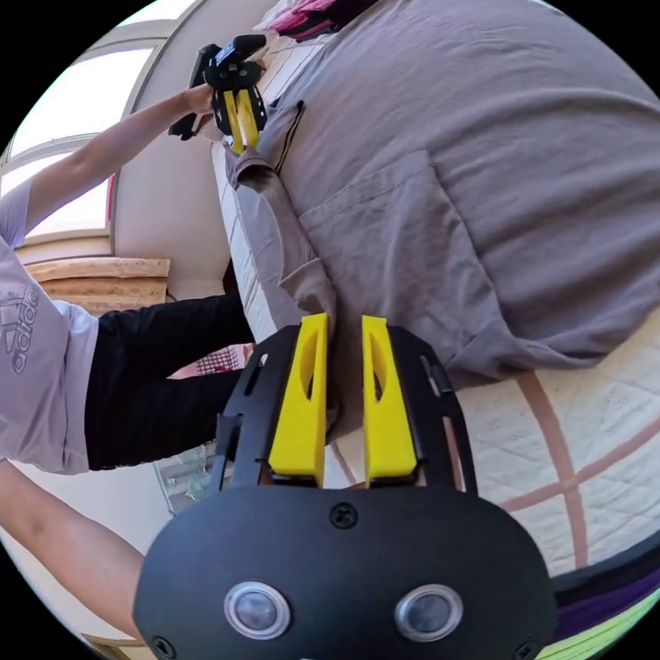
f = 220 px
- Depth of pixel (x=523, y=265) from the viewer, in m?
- That's 0.087 m.
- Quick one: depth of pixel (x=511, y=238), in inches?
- The depth is 3.5 in.
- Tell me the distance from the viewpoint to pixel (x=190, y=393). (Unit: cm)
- 38.2 cm, roughly.
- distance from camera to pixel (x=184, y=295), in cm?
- Roughly 138.2 cm from the viewpoint.
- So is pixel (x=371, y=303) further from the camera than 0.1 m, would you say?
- Yes
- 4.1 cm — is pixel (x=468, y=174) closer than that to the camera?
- No
